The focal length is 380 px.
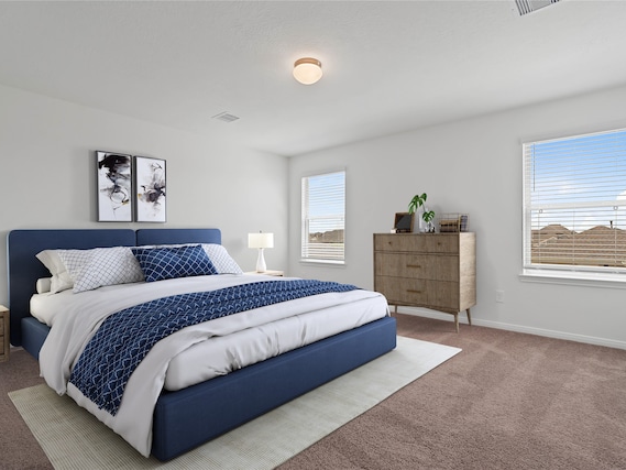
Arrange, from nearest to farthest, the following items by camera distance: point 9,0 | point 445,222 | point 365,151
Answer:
point 9,0 → point 445,222 → point 365,151

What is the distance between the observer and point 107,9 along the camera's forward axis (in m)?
2.27

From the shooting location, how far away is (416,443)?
1.93 meters

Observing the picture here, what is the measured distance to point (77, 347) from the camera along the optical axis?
2.28 metres

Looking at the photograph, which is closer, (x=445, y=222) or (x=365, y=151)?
(x=445, y=222)

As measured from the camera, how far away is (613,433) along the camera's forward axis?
2.03 m

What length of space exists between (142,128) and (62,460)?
361 cm

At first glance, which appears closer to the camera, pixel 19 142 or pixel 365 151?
pixel 19 142

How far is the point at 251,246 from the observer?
208 inches

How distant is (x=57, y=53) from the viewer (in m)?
2.82

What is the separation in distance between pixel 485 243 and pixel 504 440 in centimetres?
272

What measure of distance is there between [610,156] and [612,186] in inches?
11.2

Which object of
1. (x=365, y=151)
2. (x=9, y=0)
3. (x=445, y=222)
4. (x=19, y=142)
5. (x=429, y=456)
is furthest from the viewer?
(x=365, y=151)

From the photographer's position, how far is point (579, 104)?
12.1ft

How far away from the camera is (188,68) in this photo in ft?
10.1

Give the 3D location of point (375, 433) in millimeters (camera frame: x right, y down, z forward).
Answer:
(336, 1063, 2019)

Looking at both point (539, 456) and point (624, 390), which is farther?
point (624, 390)

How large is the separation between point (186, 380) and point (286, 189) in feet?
15.5

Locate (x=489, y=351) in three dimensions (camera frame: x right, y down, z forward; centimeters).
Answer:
(159, 105, 340)

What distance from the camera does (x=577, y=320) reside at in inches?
146

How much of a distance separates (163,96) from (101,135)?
0.96 metres

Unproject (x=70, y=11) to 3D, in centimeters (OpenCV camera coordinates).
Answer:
(-148, -137, 229)

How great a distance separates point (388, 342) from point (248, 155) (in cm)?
362
